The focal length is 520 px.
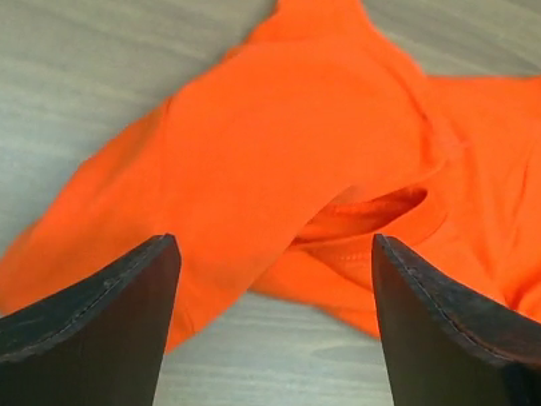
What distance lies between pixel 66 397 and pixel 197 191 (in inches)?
6.52

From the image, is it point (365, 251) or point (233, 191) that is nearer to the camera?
point (233, 191)

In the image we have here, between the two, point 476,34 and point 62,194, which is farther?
point 476,34

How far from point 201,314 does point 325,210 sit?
0.083 meters

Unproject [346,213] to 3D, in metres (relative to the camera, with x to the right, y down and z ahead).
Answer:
(0.041, 0.005, 0.280)

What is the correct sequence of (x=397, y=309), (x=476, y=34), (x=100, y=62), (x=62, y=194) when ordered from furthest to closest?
(x=476, y=34), (x=100, y=62), (x=62, y=194), (x=397, y=309)

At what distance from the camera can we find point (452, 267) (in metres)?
0.287

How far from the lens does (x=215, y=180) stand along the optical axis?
0.247 m

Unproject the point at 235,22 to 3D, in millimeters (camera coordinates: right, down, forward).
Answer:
(-19, -99, 285)

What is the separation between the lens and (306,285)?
27.9 cm

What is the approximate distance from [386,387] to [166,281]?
0.214 metres

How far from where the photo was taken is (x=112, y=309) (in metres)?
0.102

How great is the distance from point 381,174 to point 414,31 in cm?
11.2

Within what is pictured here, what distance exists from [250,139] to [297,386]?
0.140m

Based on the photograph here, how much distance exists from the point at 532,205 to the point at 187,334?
223 millimetres

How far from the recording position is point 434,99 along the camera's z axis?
0.300 m

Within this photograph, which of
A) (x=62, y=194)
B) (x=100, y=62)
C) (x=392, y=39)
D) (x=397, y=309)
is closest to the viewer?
(x=397, y=309)

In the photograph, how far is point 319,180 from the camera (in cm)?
26.0

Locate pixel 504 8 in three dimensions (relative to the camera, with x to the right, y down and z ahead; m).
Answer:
(0.165, -0.137, 0.355)

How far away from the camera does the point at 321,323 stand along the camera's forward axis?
299 millimetres

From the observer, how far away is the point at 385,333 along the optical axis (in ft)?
0.438

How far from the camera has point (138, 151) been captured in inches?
9.32

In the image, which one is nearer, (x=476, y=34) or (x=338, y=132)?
(x=338, y=132)
